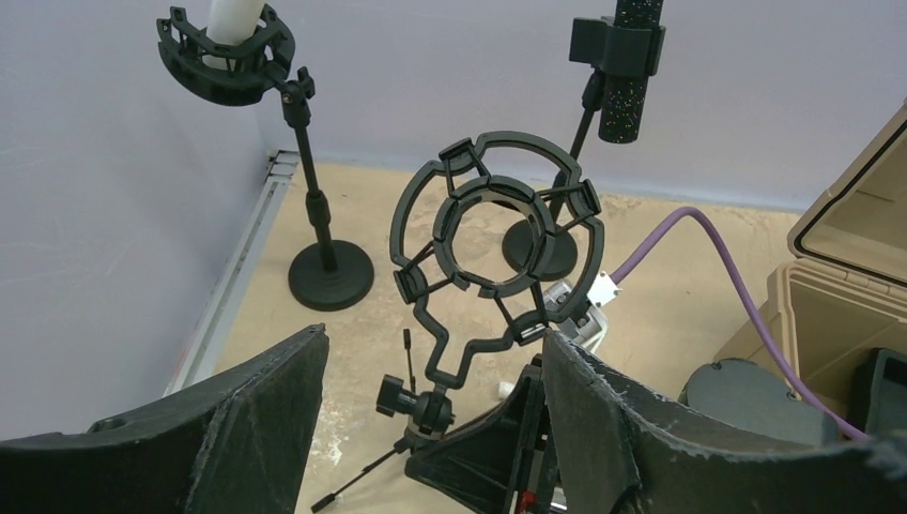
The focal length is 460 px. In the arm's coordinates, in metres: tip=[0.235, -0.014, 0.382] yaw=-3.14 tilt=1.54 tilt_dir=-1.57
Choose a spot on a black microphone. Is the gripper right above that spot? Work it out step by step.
Black microphone: at (618, 106)
Spot straight below the gripper: below the image
Gap right in the image ≈ 0.167 m
Gap up in the image ≈ 0.317 m
Image right, in the arm's axes = (cos(yaw), sin(yaw)) = (cos(-3.14), sin(-3.14)) = (-1.000, -0.002)
Image up, in the arm's axes = (-sin(yaw), cos(yaw)) = (0.002, -1.000)
Move = gap right · image right + gap up · image up = 0.167 · (-1.000, -0.002) + 0.317 · (0.002, -1.000) = (-0.166, -0.317) m
Goal = tip + move = (0.235, -0.014) + (-0.166, -0.317) = (0.069, -0.331) m
Length of the move = √((-0.166)² + (-0.317)²) = 0.358 m
Lined up (within 0.02 m)? 0.358 ≥ 0.02, so no
